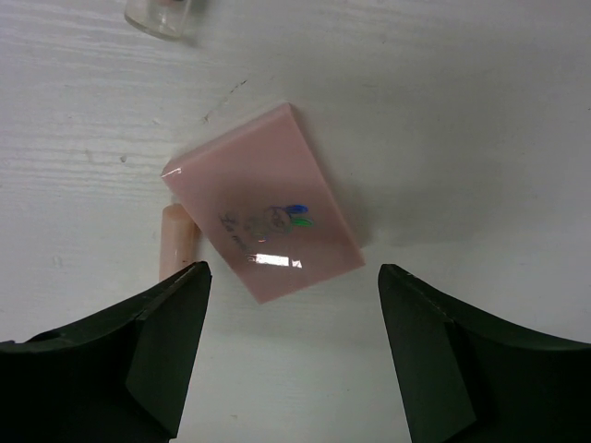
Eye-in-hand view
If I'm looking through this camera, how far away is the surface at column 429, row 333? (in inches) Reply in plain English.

Looking through the camera, the surface at column 429, row 333 is about 3.7in away.

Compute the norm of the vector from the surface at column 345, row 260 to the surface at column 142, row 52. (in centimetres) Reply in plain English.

The vector from the surface at column 345, row 260 to the surface at column 142, row 52 has a length of 10.7cm.

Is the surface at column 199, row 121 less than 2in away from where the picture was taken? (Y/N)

N.

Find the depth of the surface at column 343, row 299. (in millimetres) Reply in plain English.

The distance between the lens and the surface at column 343, row 299 is 176mm.

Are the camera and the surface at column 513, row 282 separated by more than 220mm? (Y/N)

N.

